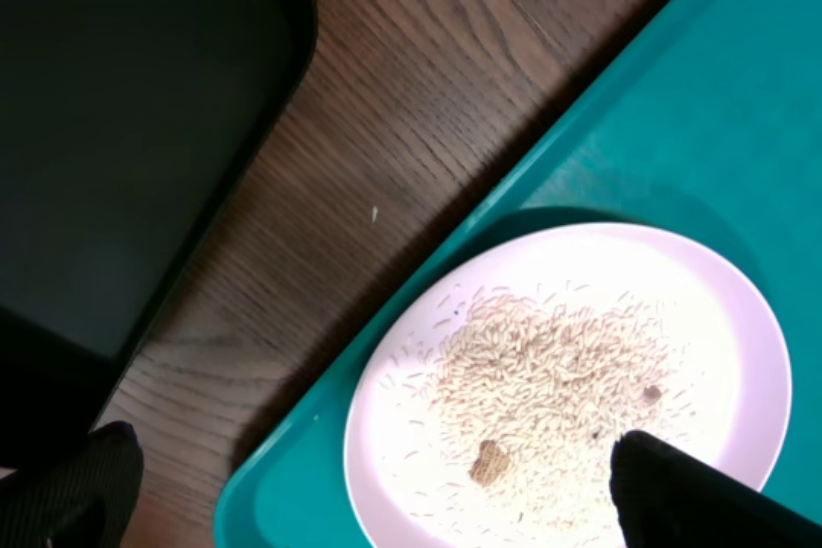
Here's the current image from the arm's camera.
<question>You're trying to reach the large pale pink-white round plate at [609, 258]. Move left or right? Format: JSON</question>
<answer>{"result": "right"}</answer>
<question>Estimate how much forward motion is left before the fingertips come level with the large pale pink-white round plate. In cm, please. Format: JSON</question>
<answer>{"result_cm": 10}</answer>
